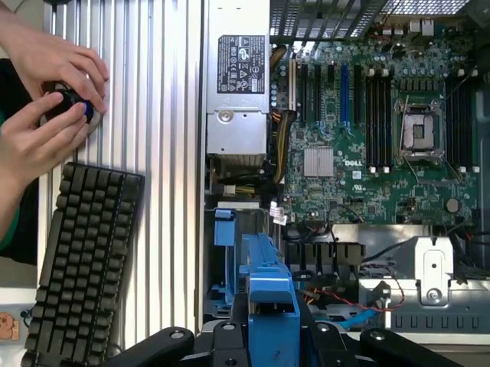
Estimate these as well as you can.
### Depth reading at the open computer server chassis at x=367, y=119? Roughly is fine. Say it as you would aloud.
Forty-six centimetres

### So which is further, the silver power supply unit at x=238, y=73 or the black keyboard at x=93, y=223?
The black keyboard

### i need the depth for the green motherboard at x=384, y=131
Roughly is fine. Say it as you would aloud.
Forty-five centimetres

